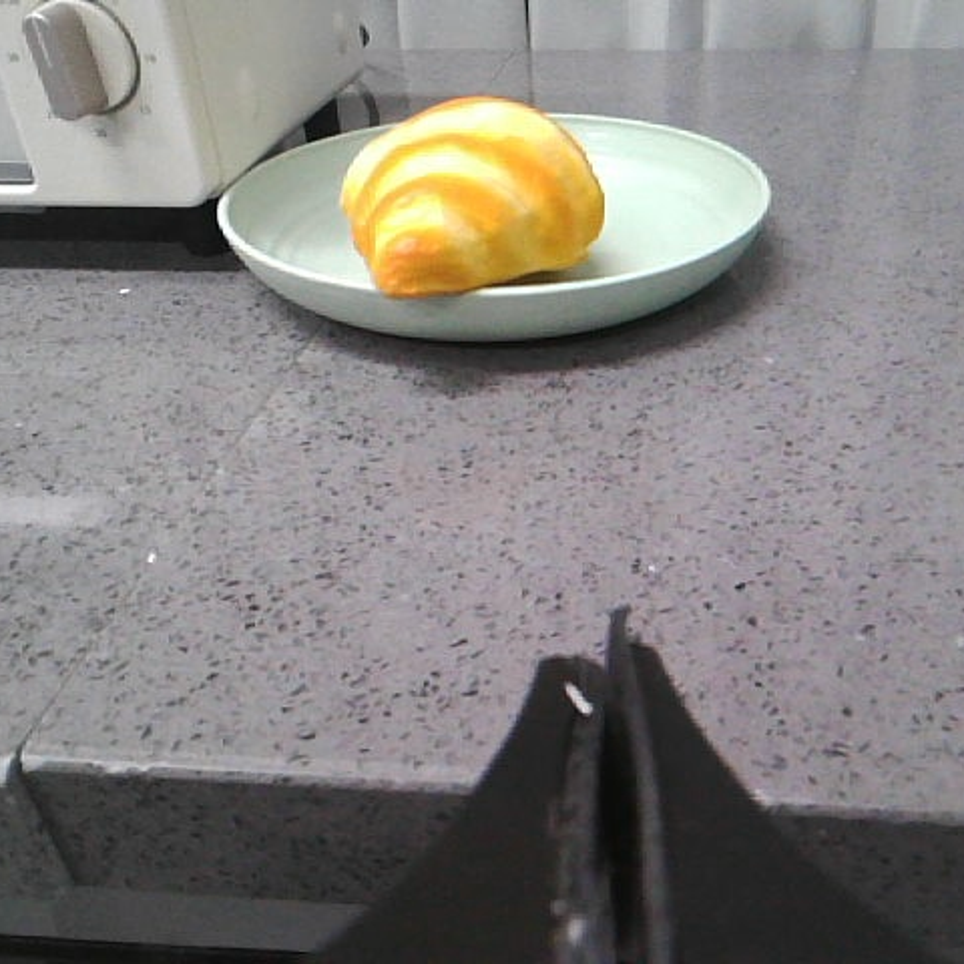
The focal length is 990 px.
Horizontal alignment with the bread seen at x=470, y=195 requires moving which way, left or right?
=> left
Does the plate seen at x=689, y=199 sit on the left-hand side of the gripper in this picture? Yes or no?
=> no
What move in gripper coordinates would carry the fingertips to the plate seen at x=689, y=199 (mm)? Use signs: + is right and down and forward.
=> [38, -29, 311]
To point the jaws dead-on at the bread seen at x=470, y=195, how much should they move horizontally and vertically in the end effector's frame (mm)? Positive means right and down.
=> [-36, -43]
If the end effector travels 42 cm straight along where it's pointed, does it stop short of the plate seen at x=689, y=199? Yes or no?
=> no
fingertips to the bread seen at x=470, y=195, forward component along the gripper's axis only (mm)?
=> 187
